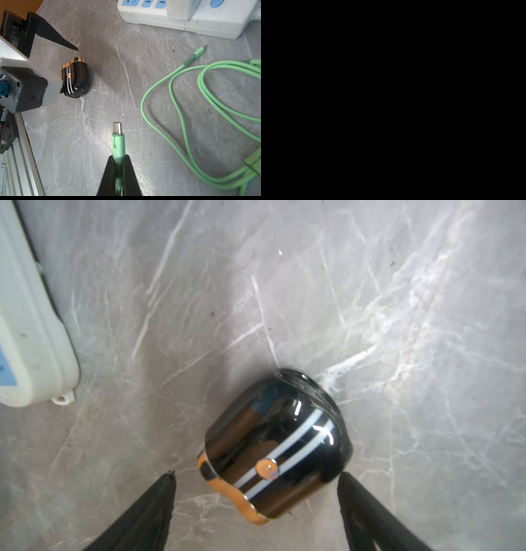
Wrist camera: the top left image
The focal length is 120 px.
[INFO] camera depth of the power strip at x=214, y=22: 152mm.
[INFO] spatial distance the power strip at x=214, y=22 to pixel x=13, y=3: 613mm.
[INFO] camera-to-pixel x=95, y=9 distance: 283mm.
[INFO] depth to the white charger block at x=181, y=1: 138mm.
